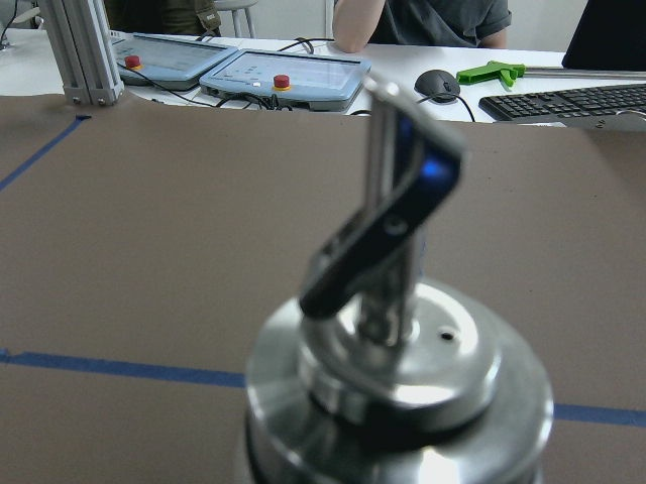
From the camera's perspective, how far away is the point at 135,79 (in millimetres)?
903

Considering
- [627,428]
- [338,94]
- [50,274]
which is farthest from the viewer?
[338,94]

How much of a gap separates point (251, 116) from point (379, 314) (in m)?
0.468

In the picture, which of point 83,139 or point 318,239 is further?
point 83,139

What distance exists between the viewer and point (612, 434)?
0.259 m

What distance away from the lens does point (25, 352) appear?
0.296m

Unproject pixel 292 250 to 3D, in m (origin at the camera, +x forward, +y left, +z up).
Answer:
(0.380, 0.026, -0.008)

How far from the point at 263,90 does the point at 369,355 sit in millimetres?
750

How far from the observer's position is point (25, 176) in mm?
463

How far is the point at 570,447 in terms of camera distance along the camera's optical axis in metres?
0.252

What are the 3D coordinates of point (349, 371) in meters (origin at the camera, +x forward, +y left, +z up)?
(0.164, -0.009, -0.046)

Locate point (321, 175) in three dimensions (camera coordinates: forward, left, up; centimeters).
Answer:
(47.2, 0.3, 6.5)

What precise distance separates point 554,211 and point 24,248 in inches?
18.06

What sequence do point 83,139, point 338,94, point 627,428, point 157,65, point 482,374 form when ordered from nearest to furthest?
point 482,374 → point 627,428 → point 83,139 → point 338,94 → point 157,65

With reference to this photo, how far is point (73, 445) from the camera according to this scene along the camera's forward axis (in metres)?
0.248

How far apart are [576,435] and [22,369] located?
32.8 cm

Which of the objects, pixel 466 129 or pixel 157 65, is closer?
pixel 466 129

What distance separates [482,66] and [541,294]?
797mm

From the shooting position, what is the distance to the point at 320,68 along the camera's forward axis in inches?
37.08

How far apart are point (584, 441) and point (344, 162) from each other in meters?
0.331

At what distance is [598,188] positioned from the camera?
1.519 feet

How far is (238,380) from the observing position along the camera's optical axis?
0.282 m

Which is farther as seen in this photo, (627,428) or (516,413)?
(627,428)
